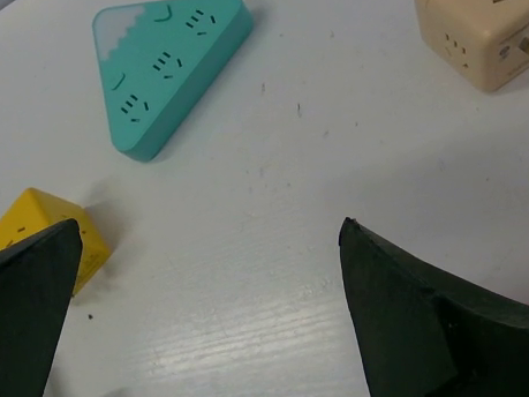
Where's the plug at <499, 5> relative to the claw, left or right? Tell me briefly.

I'd say right.

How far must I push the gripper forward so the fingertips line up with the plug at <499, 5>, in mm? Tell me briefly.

About 123 millimetres.

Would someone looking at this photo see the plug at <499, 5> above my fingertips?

Yes.

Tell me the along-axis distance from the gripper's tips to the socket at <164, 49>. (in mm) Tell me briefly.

Roughly 221 millimetres ahead of the tips.

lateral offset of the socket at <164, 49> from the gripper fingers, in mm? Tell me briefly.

I'd say 43 millimetres to the left.

